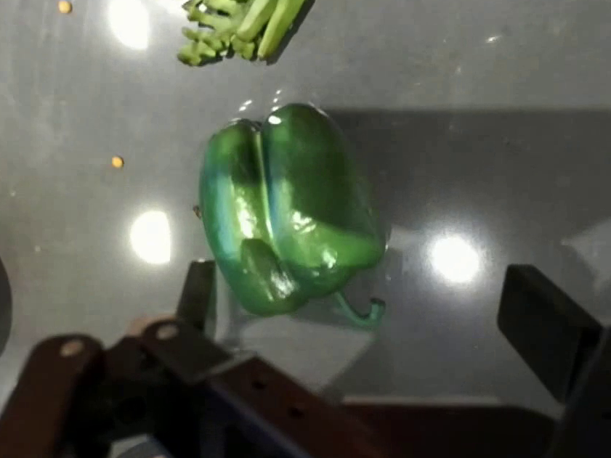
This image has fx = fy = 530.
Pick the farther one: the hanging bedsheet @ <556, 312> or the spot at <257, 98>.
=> no hanging bedsheet visible
